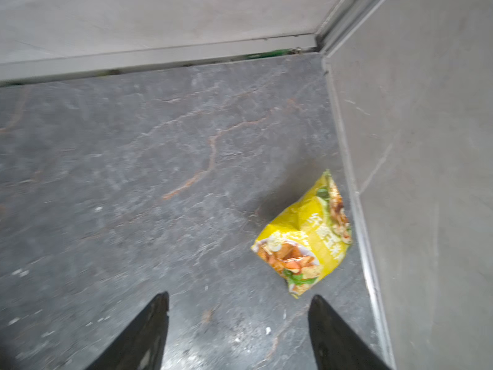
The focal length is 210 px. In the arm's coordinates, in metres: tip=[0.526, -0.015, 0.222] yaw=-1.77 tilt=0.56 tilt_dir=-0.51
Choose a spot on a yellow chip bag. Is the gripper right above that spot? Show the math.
Yellow chip bag: pixel (305, 236)
Going straight down, the gripper lands at: (210, 232)
Offset right in the picture ≈ 0.118 m
Offset up in the picture ≈ -0.003 m
Picture right, in the arm's axes = (cos(yaw), sin(yaw)) = (cos(-1.77), sin(-1.77)) = (-0.198, -0.980)
Picture up, in the arm's axes = (-sin(yaw), cos(yaw)) = (0.980, -0.198)
Move = offset right × picture right + offset up × picture up = 0.118 × (-0.198, -0.980) + (-0.003) × (0.980, -0.198) = (-0.026, -0.115) m
Goal = tip + move = (0.526, -0.015) + (-0.026, -0.115) = (0.500, -0.130) m
Length of the move = √((-0.026)² + (-0.115)²) = 0.118 m
Lined up (within 0.02 m)? 0.118 ≥ 0.02, so no
